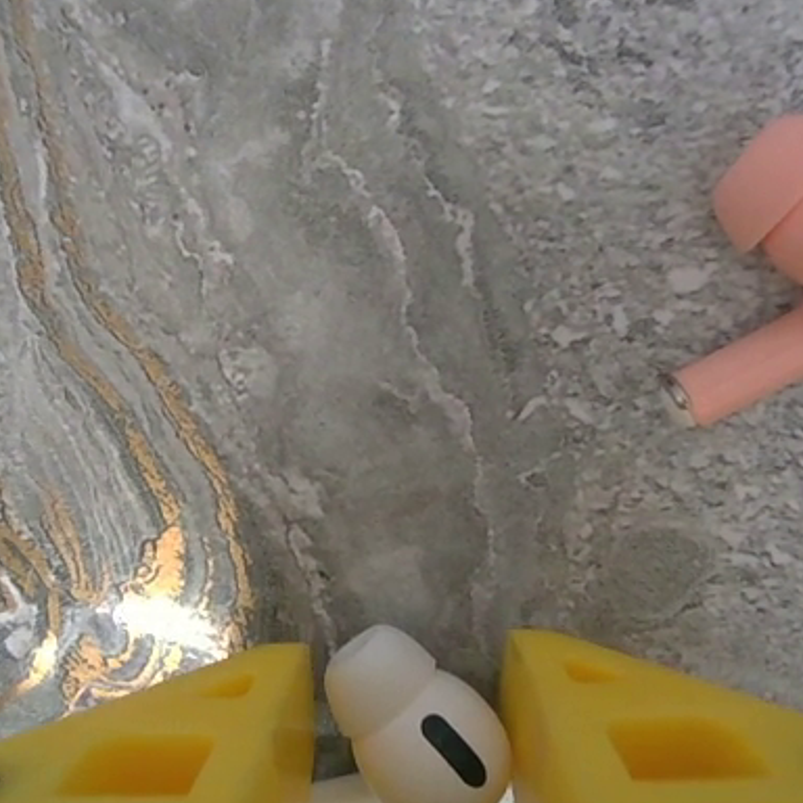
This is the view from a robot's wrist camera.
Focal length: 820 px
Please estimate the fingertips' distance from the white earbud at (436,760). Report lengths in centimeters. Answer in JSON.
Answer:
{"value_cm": 1.1}
